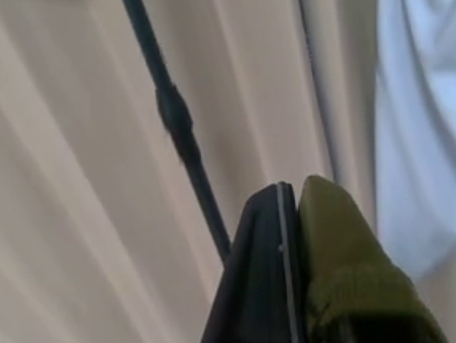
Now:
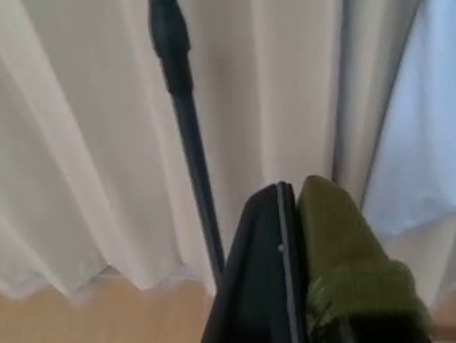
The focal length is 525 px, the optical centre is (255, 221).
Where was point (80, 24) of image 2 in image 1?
[109, 137]
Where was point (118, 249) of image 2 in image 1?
[165, 342]
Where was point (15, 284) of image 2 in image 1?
out of view
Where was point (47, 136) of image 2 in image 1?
[91, 243]
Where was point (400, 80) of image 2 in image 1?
[378, 131]
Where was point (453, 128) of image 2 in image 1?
[432, 160]
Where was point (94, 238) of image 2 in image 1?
[143, 338]
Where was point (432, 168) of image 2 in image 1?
[427, 202]
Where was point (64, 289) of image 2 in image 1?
out of view
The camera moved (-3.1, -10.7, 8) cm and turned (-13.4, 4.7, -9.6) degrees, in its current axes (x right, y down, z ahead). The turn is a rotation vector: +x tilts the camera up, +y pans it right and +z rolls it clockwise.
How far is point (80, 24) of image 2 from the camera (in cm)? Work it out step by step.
In image 1: (109, 137)
Lens distortion: small
Without the rotation = (109, 137) rotated by (13.4, -4.7, 9.6) degrees = (77, -30)
Shift in y = -30 - 24 = -54 px
Pixels from centre = -30 - 221 = -251 px
Depth = (focal length · move down - pixels from centre · move ahead) / shift = (525 · (-10.7) - (-251) · 8) / (-54) = (-5617.5 - (-2008)) / (-54) = -3609.5 / (-54) = 66.8 cm
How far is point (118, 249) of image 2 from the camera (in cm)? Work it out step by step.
In image 1: (165, 342)
Lens distortion: small
Without the rotation = (165, 342) rotated by (13.4, -4.7, 9.6) degrees = (114, 199)
Shift in y = 199 - 249 = -50 px
Pixels from centre = 199 - 221 = -22 px
Depth = (focal length · move down - pixels from centre · move ahead) / shift = (525 · (-10.7) - (-22) · 8) / (-50) = (-5617.5 - (-176)) / (-50) = -5441.5 / (-50) = 108.8 cm
